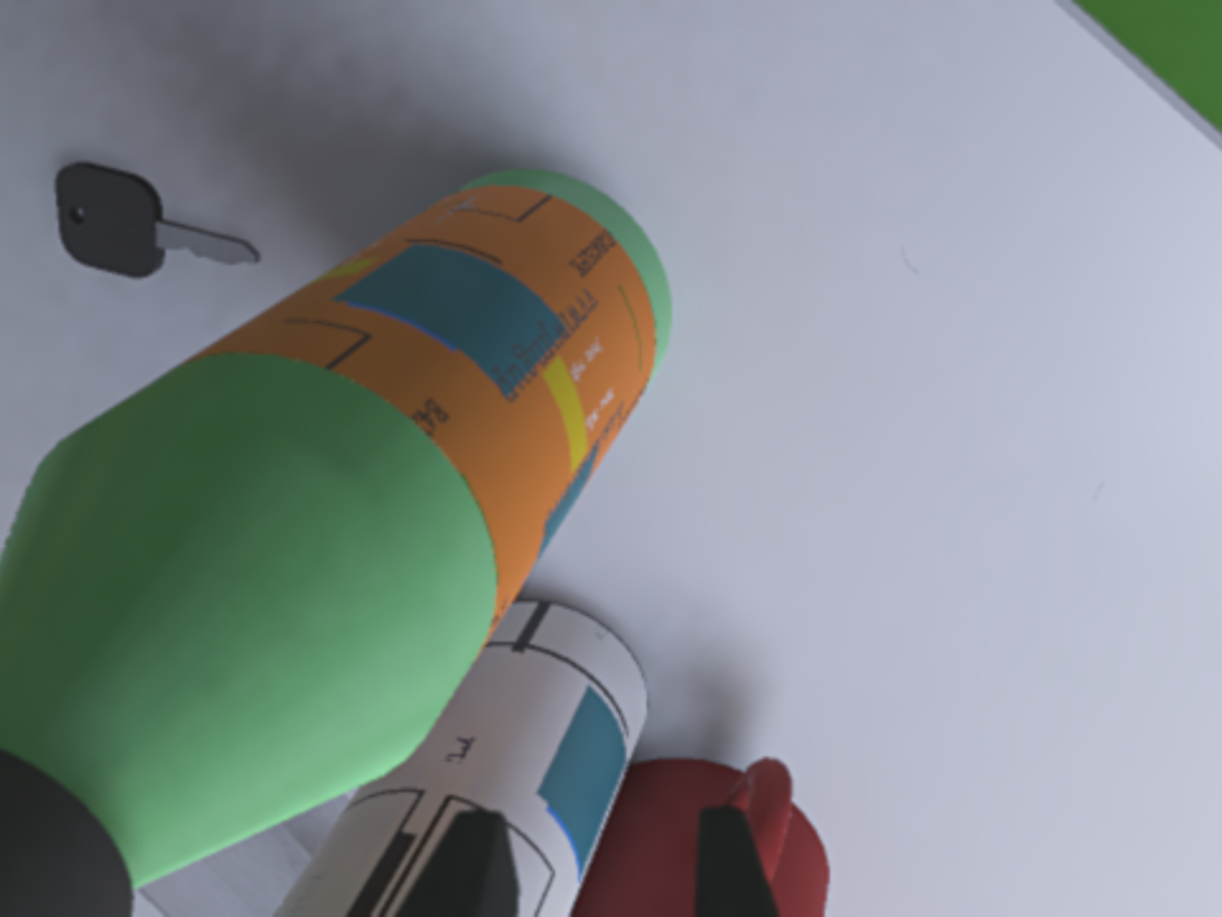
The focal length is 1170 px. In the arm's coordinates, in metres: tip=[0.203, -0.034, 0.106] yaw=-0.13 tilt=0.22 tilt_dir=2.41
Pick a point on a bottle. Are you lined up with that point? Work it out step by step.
Bottle: at (283, 551)
Going straight down, the gripper lands at: (823, 279)
Error right in the picture ~ -0.046 m
Error up in the picture ~ 0.010 m, after correcting for the viewing angle (in raw pixels, the point is below the landing spot)
Picture right, in the arm's axes = (cos(yaw), sin(yaw)) = (cos(-0.13), sin(-0.13)) = (0.992, -0.130)
Picture up, in the arm's axes = (-sin(yaw), cos(yaw)) = (0.130, 0.992)
Move = error right * picture right + error up * picture up = -0.046 * (0.992, -0.130) + 0.010 * (0.130, 0.992) = (-0.044, 0.016) m
New position = tip + move = (0.203, -0.034) + (-0.044, 0.016) = (0.159, -0.018) m
Length of the move = sqrt((-0.044)**2 + 0.016**2) = 0.047 m
Lined up (within 0.02 m)? 0.047 >= 0.02, so no
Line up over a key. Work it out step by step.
Key: at (128, 225)
Going straight down, the gripper lands at: (823, 279)
Error right in the picture ~ -0.162 m
Error up in the picture ~ 0.009 m
Picture right, in the arm's axes = (cos(yaw), sin(yaw)) = (cos(-0.13), sin(-0.13)) = (0.992, -0.130)
Picture up, in the arm's axes = (-sin(yaw), cos(yaw)) = (0.130, 0.992)
Move = error right * picture right + error up * picture up = -0.162 * (0.992, -0.130) + 0.009 * (0.130, 0.992) = (-0.160, 0.030) m
New position = tip + move = (0.203, -0.034) + (-0.160, 0.030) = (0.043, -0.004) m
Length of the move = sqrt((-0.160)**2 + 0.030**2) = 0.163 m
Lined up already (within 0.02 m)? 0.163 >= 0.02, so no
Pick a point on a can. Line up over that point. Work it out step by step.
Can: at (502, 752)
Going straight down, the gripper lands at: (823, 279)
Error right in the picture ~ -0.061 m
Error up in the picture ~ -0.088 m
Picture right, in the arm's axes = (cos(yaw), sin(yaw)) = (cos(-0.13), sin(-0.13)) = (0.992, -0.130)
Picture up, in the arm's axes = (-sin(yaw), cos(yaw)) = (0.130, 0.992)
Move = error right * picture right + error up * picture up = -0.061 * (0.992, -0.130) + (-0.088) * (0.130, 0.992) = (-0.072, -0.079) m
New position = tip + move = (0.203, -0.034) + (-0.072, -0.079) = (0.131, -0.113) m
Length of the move = sqrt((-0.072)**2 + (-0.079)**2) = 0.107 m
Lined up already (within 0.02 m)? 0.107 >= 0.02, so no
